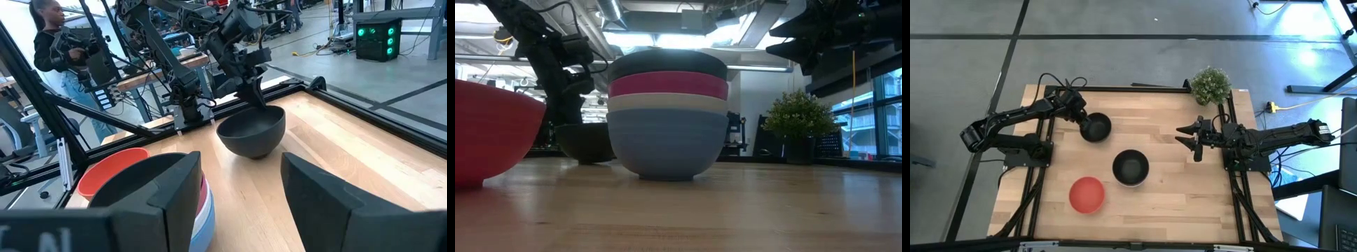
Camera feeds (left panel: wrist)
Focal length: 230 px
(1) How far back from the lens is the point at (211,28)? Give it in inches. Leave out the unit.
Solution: 19.6
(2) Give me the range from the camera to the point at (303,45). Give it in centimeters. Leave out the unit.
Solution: 481.1
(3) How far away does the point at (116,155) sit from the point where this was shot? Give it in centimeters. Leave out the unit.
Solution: 52.7
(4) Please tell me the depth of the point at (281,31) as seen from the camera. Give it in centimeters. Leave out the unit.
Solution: 600.7
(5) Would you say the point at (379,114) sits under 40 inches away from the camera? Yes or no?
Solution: yes
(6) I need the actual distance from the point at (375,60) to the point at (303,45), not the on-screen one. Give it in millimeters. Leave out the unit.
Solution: 1797
